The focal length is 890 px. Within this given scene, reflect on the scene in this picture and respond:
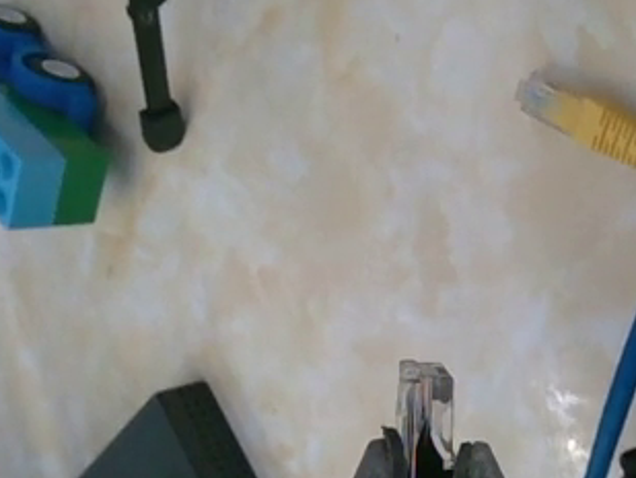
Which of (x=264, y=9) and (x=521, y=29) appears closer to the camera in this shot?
(x=521, y=29)

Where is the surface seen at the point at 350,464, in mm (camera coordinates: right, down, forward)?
(13, 84, 328)

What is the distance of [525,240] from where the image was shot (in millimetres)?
266

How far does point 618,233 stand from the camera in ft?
0.800

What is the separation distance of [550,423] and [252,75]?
171mm

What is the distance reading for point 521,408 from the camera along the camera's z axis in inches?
10.70

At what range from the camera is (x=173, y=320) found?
0.398m

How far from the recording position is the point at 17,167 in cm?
36.3

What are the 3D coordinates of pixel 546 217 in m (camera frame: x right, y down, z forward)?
(0.068, -0.006, 0.260)

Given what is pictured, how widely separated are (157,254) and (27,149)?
67 mm

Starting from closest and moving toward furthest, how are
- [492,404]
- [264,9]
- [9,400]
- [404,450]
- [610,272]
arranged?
[404,450] < [610,272] < [492,404] < [264,9] < [9,400]

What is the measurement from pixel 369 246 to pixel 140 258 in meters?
0.136

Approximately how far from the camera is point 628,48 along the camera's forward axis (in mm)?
238

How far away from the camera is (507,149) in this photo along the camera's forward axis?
26.9cm

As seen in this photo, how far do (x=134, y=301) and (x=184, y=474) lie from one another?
9.1 cm

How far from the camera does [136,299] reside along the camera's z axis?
1.361 ft

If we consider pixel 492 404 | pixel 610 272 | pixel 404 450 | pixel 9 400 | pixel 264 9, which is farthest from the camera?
pixel 9 400

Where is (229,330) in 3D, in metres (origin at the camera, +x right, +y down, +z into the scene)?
(-0.035, 0.038, 0.372)

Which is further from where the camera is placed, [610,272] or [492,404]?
[492,404]

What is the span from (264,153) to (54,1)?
0.494ft

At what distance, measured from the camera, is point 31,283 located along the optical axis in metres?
0.480

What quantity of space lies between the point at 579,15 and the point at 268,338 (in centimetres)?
17.3

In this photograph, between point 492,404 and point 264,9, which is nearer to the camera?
point 492,404
